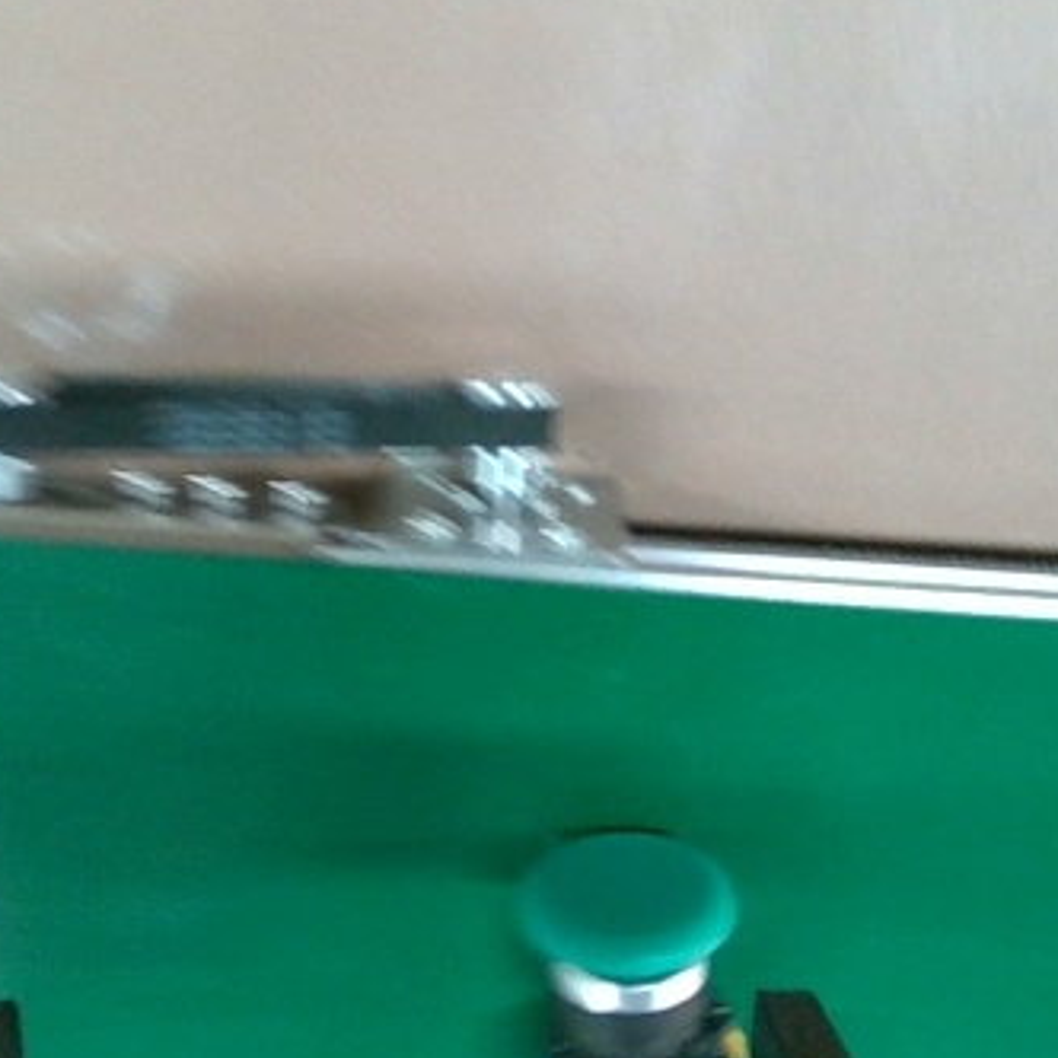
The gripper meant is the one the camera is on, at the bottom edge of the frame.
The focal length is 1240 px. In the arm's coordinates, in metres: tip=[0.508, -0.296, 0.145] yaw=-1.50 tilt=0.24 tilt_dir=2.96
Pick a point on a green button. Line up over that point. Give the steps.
Green button: pixel (623, 906)
Where the gripper would land: (441, 753)
Gap right in the picture ~ 0.035 m
Gap up in the picture ~ -0.027 m
Picture right, in the arm's axes = (cos(yaw), sin(yaw)) = (cos(-1.50), sin(-1.50)) = (0.071, -0.997)
Picture up, in the arm's axes = (-sin(yaw), cos(yaw)) = (0.997, 0.071)
Move = gap right * picture right + gap up * picture up = 0.035 * (0.071, -0.997) + (-0.027) * (0.997, 0.071) = (-0.024, -0.037) m
New position = tip + move = (0.508, -0.296) + (-0.024, -0.037) = (0.484, -0.333) m
Length of the move = sqrt((-0.024)**2 + (-0.037)**2) = 0.044 m
Lined up already (within 0.02 m)? 0.044 >= 0.02, so no
